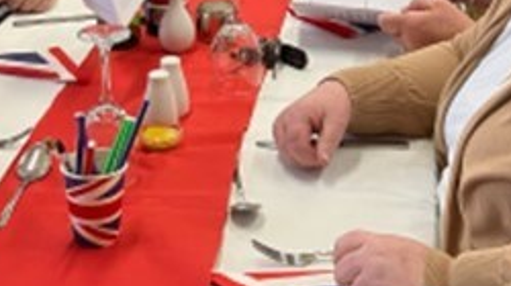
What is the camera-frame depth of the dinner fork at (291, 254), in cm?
147.4
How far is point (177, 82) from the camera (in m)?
1.853
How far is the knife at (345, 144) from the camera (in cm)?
179.4
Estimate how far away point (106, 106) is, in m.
1.842
